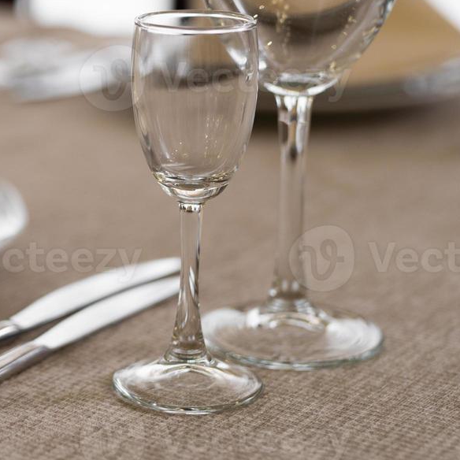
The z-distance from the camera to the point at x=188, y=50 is 0.61 metres.
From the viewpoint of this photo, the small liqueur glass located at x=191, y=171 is 0.62 metres away.
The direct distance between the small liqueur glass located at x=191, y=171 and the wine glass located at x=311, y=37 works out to 0.08 metres.
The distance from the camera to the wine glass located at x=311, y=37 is 0.66 metres.
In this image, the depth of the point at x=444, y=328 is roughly 0.69 metres.
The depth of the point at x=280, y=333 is 0.68 metres.
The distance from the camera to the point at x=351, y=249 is 0.78 metres.
